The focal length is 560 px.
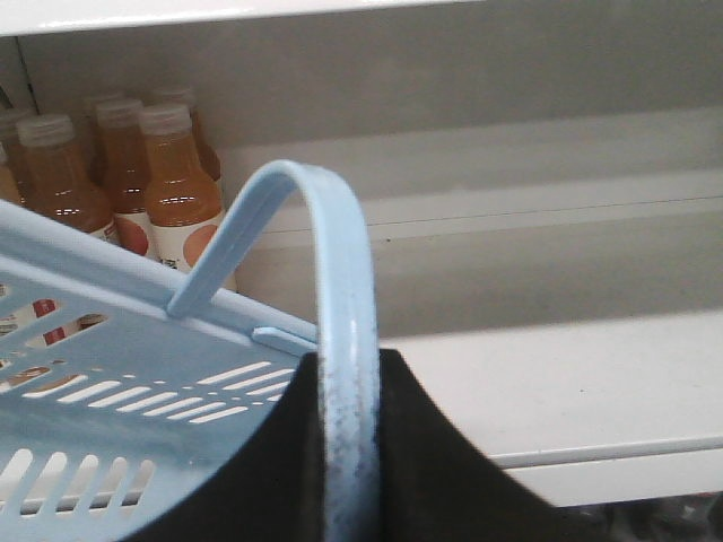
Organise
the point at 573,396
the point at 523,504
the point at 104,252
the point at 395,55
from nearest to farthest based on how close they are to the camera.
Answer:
the point at 523,504 → the point at 104,252 → the point at 573,396 → the point at 395,55

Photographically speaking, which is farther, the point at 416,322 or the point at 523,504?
the point at 416,322

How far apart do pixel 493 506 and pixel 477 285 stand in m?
0.500

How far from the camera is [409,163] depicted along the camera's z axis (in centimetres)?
62.6

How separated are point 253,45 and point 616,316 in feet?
1.416

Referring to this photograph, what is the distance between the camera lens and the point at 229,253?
0.478ft

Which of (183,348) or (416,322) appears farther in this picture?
(416,322)

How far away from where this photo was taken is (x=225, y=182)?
2.059 ft

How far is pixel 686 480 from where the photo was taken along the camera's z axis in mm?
357

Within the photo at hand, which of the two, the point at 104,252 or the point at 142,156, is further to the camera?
the point at 142,156

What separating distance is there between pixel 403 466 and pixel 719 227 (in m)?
0.715

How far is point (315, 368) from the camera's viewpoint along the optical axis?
0.099m

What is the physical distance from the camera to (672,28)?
0.575m

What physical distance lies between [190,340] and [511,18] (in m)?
0.510

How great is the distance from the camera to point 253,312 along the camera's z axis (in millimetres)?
194

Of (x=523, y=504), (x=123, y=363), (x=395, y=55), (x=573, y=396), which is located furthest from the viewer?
(x=395, y=55)

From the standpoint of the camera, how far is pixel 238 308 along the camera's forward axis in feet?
0.606

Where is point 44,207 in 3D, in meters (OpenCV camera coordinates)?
(-0.240, -0.031, 0.447)

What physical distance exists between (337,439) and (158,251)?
44.6cm

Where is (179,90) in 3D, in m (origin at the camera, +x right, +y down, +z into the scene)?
(-0.171, -0.158, 0.572)

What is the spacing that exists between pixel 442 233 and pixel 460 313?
16.2cm

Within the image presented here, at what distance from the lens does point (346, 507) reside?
0.077 metres

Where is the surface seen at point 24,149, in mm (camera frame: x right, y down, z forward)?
(-255, -76, 444)
